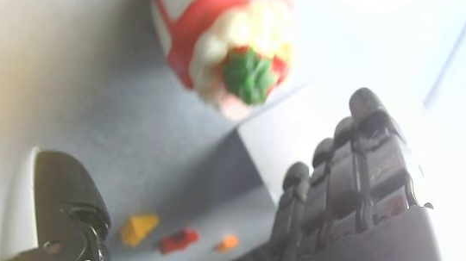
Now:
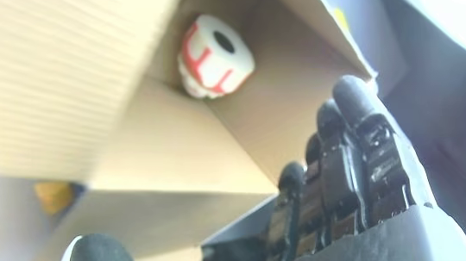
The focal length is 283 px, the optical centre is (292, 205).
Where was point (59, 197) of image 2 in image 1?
[147, 231]
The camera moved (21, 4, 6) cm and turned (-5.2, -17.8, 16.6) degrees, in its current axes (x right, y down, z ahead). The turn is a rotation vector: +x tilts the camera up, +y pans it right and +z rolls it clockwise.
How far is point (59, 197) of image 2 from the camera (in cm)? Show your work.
In image 1: (147, 231)
Lens distortion: small
Without the rotation = (147, 231) rotated by (5.2, 17.8, -16.6) degrees = (253, 228)
Parallax in x = 253 - 59 = 194 px
Pixels from centre = 253 - 292 = -39 px
Depth = (focal length * move right - pixels from centre * move ahead) / parallax = (283 * 21 - (-39) * 6) / 194 = (5943 - (-234)) / 194 = 6177 / 194 = 31.8 cm
